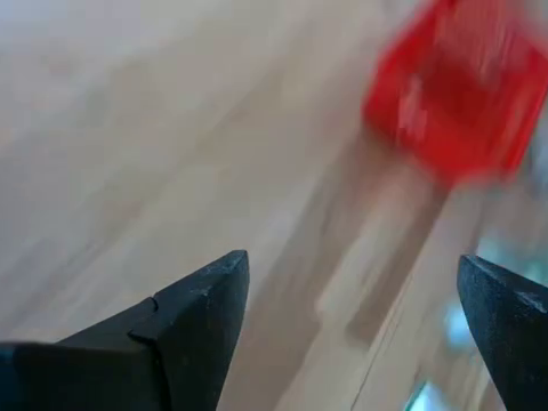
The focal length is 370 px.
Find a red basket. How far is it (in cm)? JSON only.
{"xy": [468, 66], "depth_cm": 32.2}
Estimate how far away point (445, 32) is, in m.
0.31
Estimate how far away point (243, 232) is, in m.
0.22
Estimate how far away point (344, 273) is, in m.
0.23
